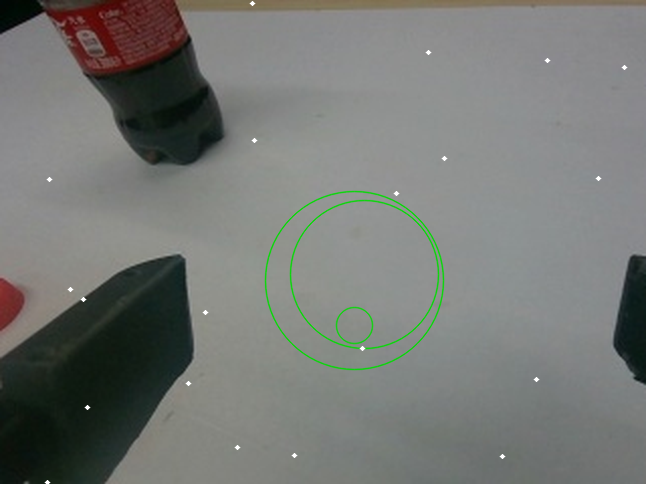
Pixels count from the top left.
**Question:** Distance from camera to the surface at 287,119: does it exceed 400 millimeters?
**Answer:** no

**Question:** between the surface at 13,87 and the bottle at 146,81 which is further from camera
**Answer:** surface at 13,87

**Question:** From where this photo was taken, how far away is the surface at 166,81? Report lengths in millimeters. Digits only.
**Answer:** 250

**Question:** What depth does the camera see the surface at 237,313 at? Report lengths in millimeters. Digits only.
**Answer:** 197

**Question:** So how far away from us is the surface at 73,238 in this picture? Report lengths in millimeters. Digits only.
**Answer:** 259

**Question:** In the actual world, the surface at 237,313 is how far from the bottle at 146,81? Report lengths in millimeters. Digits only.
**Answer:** 140

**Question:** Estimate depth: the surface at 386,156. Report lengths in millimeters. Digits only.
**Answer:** 251

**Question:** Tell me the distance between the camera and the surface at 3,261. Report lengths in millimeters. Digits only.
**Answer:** 258

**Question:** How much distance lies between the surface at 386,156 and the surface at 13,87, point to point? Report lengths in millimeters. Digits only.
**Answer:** 390

